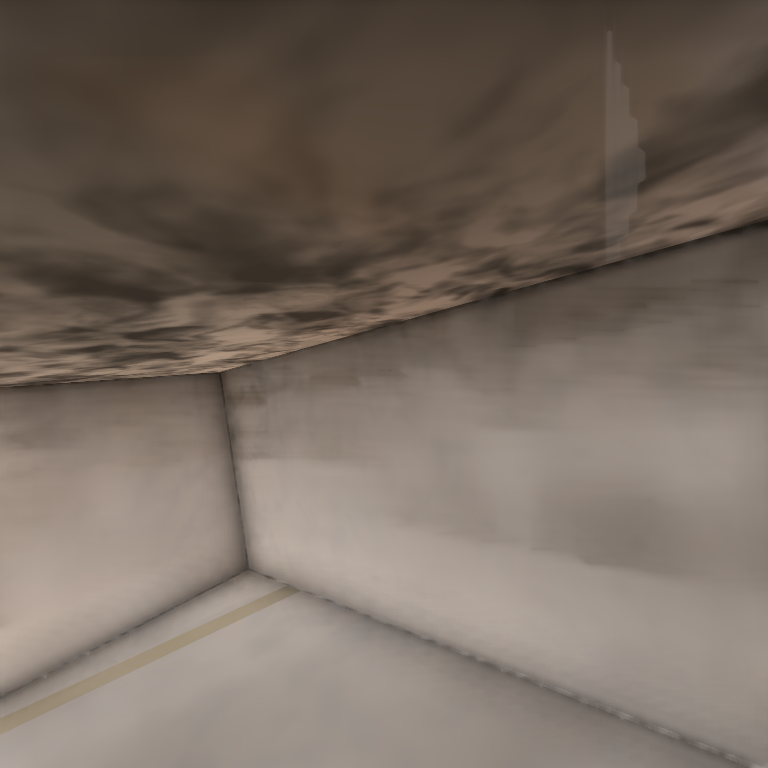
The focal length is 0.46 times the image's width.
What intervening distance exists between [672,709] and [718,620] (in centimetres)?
5.2

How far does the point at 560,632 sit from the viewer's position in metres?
0.202

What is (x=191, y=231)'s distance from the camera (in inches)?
3.25

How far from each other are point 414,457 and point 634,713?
0.546ft

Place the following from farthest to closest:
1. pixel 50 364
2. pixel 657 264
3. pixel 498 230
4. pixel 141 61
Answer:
pixel 50 364 > pixel 657 264 > pixel 498 230 > pixel 141 61

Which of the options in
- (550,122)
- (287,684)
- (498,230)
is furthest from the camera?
(287,684)

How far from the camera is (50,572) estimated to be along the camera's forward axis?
0.955 ft

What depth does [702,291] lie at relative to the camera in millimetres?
152

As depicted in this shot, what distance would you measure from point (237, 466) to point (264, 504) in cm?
5.7

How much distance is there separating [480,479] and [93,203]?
211 millimetres

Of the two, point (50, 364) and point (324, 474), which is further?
point (324, 474)

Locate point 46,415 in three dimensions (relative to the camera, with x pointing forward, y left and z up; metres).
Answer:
(0.300, 0.271, -0.025)

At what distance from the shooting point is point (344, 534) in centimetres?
30.6

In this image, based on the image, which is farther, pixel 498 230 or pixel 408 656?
pixel 408 656

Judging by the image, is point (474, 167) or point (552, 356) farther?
point (552, 356)

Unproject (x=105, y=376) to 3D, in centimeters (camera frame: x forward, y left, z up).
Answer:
(30.8, 23.0, 0.6)

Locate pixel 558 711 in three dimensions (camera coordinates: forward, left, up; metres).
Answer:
(0.193, -0.090, -0.169)

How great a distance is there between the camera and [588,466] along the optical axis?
0.185 metres

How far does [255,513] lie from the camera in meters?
0.392

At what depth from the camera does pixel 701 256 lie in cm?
15.1

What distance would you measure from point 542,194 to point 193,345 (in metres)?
0.205

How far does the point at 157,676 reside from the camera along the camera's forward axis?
263 millimetres
